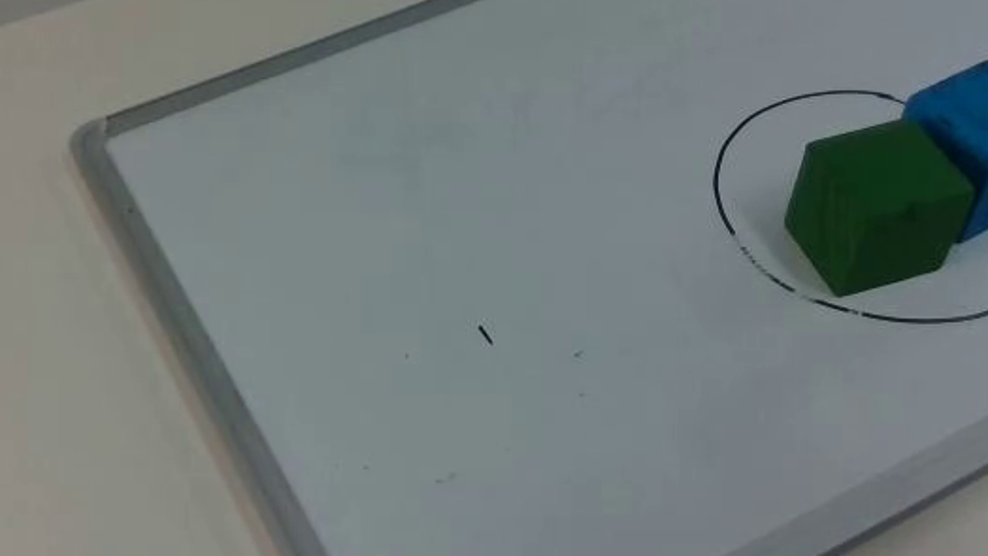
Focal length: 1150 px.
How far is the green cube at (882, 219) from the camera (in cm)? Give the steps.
Actual size ≈ 6.6 cm
Endpoints: (859, 131), (898, 279)
Size in pixels = √((898 - 859)² + (279 - 131)²) = 153 px
Distance = focal length · actual size / size in pixels = 1150 · 6.6 / 153 = 49.6 cm
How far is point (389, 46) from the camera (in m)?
0.656
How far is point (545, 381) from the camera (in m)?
0.490
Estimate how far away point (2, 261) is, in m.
0.565
